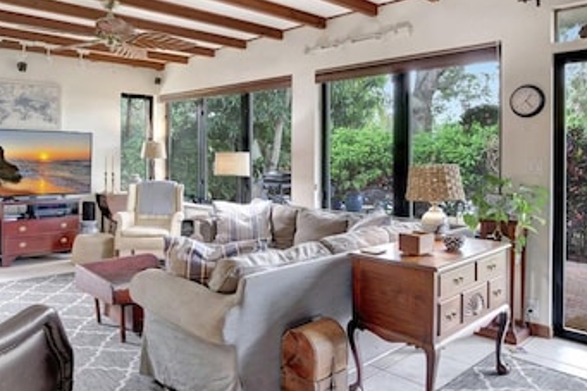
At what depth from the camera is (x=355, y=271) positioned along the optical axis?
2715mm

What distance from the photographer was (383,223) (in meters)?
3.66

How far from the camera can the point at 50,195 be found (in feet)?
19.8

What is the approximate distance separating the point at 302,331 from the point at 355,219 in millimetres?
1764

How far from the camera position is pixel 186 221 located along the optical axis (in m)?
5.81

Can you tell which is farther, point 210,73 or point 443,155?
point 210,73

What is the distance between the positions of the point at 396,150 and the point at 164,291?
2.74 metres

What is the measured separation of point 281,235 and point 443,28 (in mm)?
2276

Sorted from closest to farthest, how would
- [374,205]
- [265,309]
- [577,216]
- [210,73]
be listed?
[265,309] < [577,216] < [374,205] < [210,73]

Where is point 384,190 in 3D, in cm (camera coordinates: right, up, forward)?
(86, 6, 468)

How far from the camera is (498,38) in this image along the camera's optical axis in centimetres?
375

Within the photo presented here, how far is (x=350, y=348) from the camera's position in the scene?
9.30 feet

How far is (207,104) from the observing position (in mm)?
6602

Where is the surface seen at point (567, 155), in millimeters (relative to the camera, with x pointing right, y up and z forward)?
(1984, 302, 3626)

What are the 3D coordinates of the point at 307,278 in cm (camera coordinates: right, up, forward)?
(6, -41, 248)

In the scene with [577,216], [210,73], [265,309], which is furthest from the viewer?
[210,73]

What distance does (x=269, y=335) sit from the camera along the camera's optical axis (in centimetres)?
238

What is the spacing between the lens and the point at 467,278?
2648mm

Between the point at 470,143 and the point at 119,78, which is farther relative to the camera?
the point at 119,78

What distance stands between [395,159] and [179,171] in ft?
11.9

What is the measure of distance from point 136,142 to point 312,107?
3.31 meters

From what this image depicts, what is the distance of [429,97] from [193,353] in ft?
9.87

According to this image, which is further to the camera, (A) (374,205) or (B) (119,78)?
(B) (119,78)
